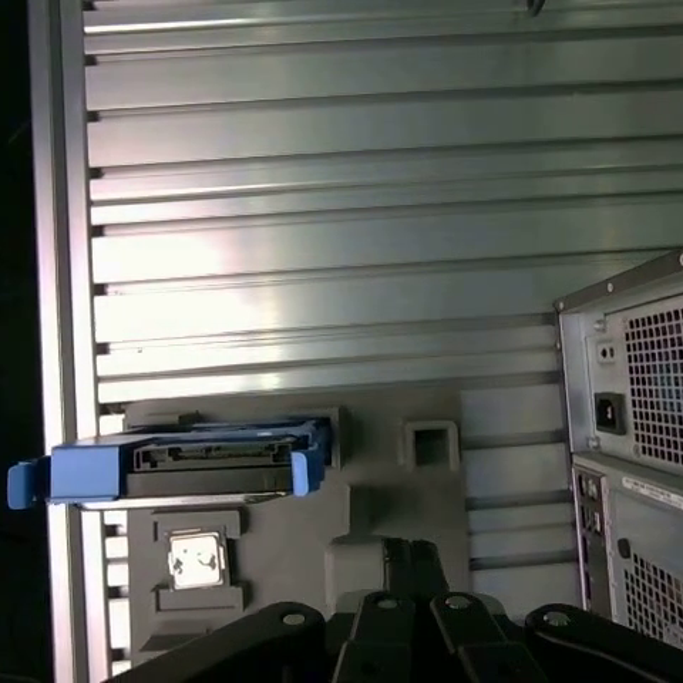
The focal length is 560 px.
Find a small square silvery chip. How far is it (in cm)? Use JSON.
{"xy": [197, 554], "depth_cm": 34.4}
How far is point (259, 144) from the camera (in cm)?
38.1
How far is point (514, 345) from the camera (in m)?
0.38
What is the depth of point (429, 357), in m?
0.38
